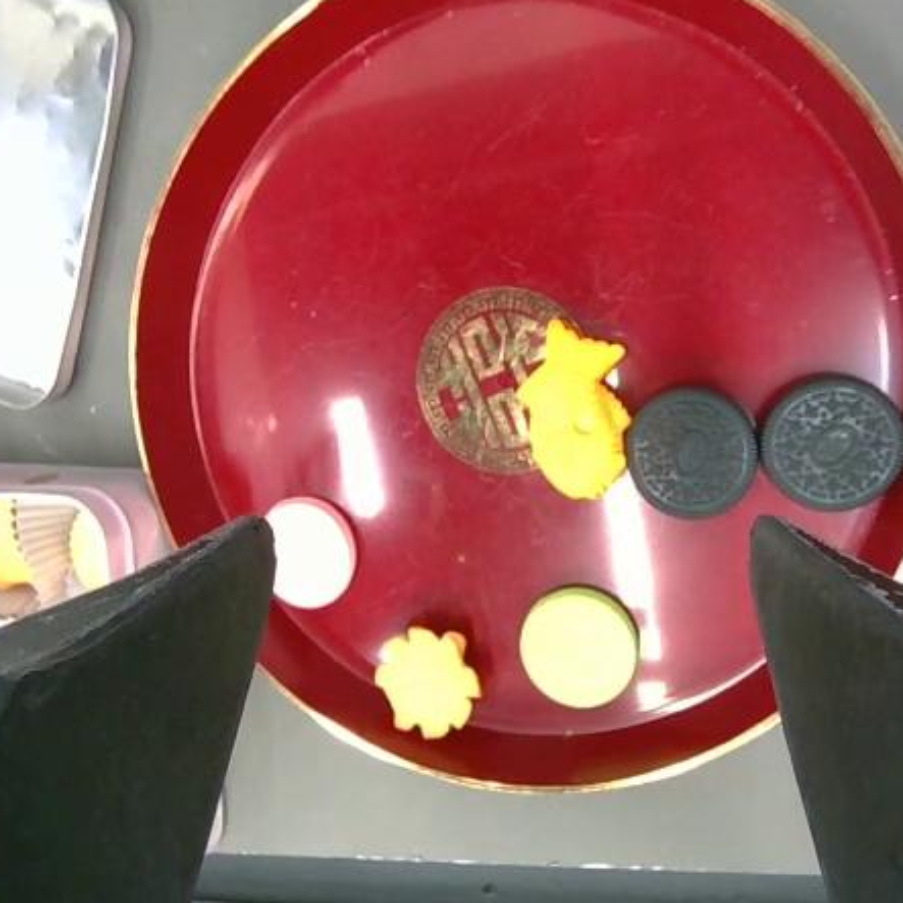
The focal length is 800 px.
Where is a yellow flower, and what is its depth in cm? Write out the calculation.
Pixel: (429, 683)
Opposite edges: (407, 633), (450, 728)
Apparent size = sqrt((450 - 407)^2 + (728 - 633)^2) = 104 px
Actual size: about 4.0 cm
Depth = focal length * actual size / apparent size = 800 * 4.0 / 104 = 30.8 cm
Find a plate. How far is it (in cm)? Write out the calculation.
Pixel: (504, 133)
Opposite edges: (266, 667), (817, 41)
Apparent size = sqrt((817 - 266)^2 + (667 - 41)^2) = 834 px
Actual size: about 30.0 cm
Depth = focal length * actual size / apparent size = 800 * 30.0 / 834 = 28.8 cm
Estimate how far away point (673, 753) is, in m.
0.28
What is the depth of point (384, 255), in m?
0.31
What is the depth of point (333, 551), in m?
0.32
